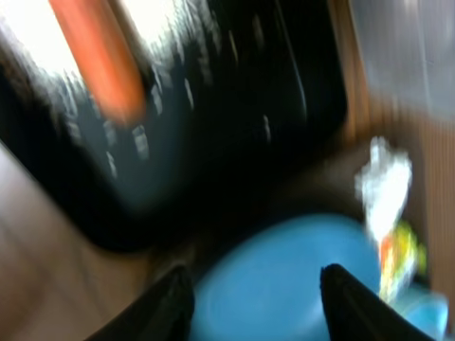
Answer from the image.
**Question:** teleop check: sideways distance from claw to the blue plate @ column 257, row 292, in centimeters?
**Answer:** right: 0.3 cm

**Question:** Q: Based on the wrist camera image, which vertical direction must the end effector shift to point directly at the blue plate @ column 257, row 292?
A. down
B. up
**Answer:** A

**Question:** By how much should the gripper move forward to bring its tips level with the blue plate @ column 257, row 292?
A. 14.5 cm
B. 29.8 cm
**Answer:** A

